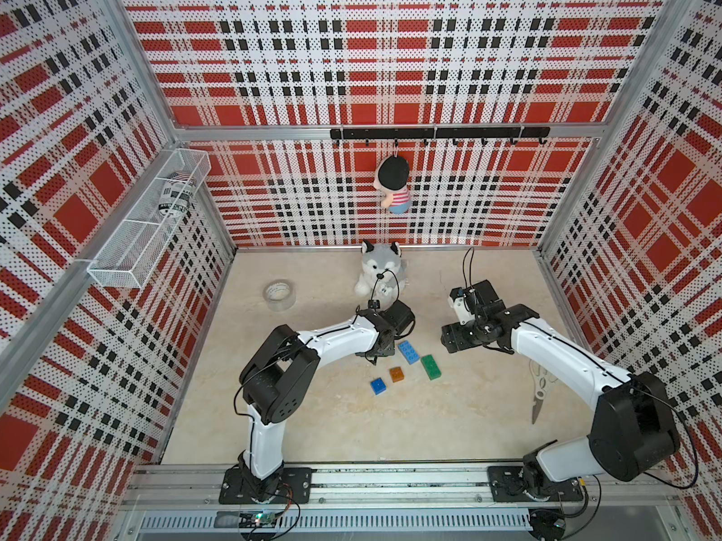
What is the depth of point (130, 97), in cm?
77.5
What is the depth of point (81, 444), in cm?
63.8
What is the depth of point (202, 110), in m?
0.880
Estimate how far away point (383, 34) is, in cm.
75.4
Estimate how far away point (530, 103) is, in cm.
87.4
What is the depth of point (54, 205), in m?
0.590
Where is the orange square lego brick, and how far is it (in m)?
(396, 374), 0.910 m
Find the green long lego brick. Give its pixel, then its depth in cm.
(429, 362), 93.9 cm
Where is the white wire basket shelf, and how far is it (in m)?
(127, 258), 0.696 m
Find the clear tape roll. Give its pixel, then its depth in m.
(280, 295), 1.093 m
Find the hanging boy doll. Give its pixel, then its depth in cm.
(391, 177), 94.9 cm
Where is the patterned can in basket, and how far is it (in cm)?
(178, 190), 79.1 cm
